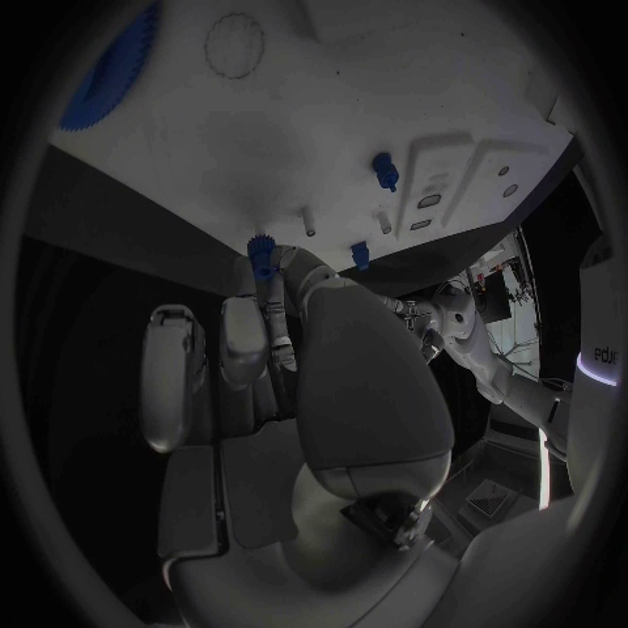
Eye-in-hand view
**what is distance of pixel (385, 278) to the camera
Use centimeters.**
36.3 cm

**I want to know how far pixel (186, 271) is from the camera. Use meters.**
0.169 m

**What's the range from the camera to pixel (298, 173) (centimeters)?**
10.1 cm

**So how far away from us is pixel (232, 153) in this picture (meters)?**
0.076 m

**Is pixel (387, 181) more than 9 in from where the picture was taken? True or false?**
False

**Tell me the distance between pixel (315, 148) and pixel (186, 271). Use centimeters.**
17.1 cm

